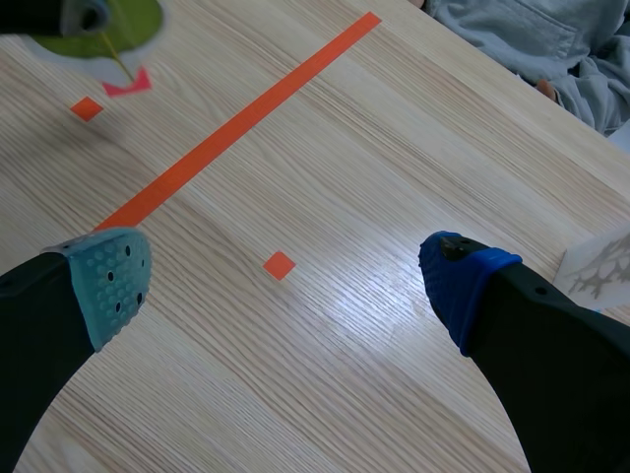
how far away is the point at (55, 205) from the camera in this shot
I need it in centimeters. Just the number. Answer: 29.2
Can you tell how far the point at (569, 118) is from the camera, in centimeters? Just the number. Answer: 47.0
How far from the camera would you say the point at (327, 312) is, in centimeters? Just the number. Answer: 30.5
